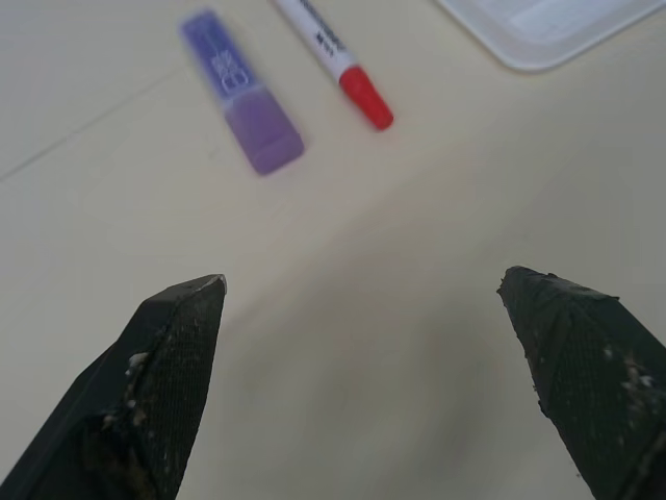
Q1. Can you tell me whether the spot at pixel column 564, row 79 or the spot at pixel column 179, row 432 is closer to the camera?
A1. spot at pixel column 179, row 432

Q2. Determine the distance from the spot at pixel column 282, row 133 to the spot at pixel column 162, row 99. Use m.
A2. 0.08

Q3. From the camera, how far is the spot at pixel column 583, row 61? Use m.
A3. 0.18

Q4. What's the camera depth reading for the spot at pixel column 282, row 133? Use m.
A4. 0.18

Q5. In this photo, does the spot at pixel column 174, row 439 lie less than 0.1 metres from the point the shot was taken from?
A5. yes

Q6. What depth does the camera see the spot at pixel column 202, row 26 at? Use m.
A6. 0.21

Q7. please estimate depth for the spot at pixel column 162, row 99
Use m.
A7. 0.21

